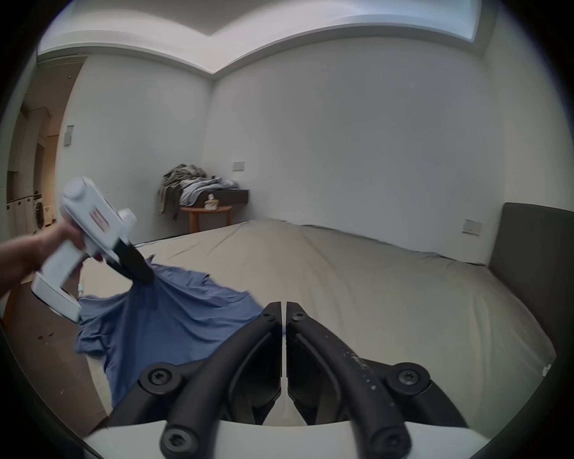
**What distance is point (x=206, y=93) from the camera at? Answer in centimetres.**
~178.1 centimetres.

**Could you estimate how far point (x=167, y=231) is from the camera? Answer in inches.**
~75.1 inches.

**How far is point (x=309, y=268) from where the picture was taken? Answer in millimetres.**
~721 millimetres.

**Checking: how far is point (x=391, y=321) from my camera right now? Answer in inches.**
~15.9 inches.

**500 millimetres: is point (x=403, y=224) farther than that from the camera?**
Yes.

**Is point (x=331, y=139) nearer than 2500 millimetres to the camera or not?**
Yes.

